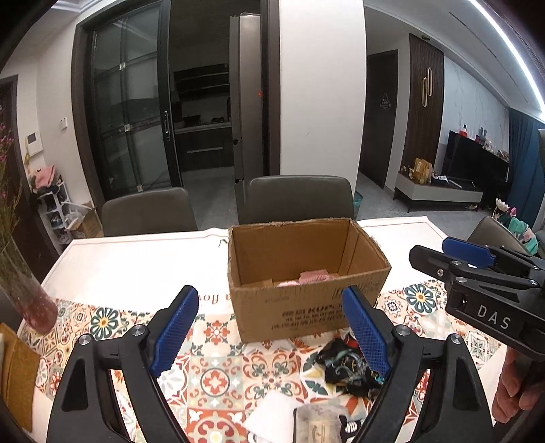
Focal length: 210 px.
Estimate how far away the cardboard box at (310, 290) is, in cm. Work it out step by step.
Physical size ~ 20.2 cm
Endpoints: (305, 220), (314, 333)
Size in the image = sqrt((314 - 305)**2 + (333 - 220)**2) = 113 px
Depth = focal length * physical size / size in the image = 210 * 20.2 / 113 = 37.5 cm
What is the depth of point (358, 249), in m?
0.37
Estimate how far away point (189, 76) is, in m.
2.46
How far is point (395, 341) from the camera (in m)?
0.07
